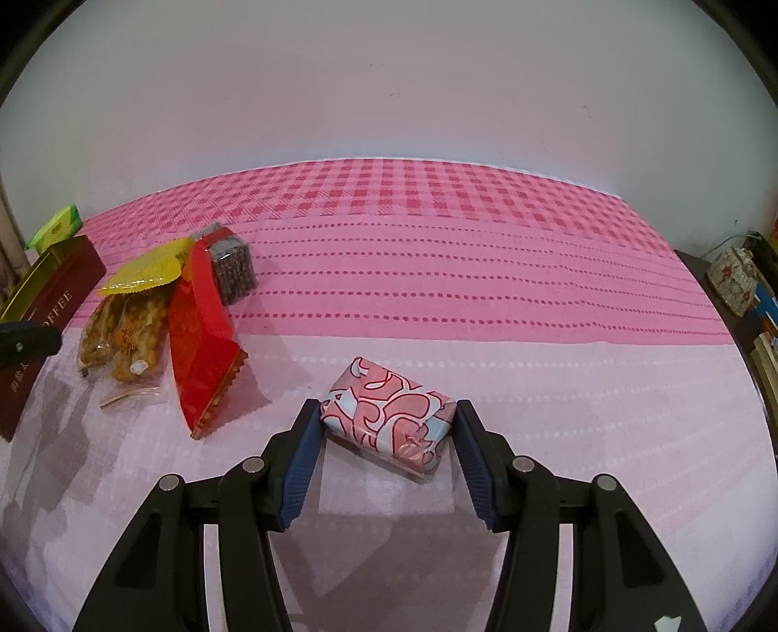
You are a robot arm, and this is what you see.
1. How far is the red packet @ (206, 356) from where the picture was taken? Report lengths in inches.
Around 4.2 in.
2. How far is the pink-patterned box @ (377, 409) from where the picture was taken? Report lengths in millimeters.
Around 106 mm.
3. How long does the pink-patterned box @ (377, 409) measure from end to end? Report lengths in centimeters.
Around 4.5 cm.
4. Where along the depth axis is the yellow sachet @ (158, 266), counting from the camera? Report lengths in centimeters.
Around 15.1 cm.
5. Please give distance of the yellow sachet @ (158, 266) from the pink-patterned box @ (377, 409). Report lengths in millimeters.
Around 168 mm.
